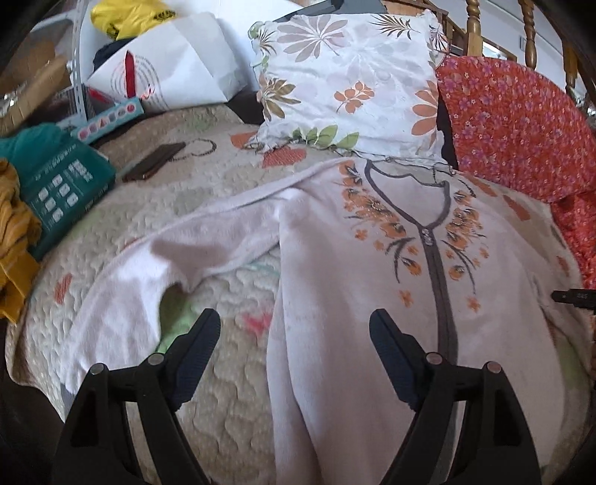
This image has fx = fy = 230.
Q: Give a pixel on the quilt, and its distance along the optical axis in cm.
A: (231, 392), 14.0 centimetres
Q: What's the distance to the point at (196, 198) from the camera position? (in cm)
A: 31.2
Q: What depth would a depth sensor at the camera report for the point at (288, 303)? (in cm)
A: 19.4
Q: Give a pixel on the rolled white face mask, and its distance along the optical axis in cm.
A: not in view
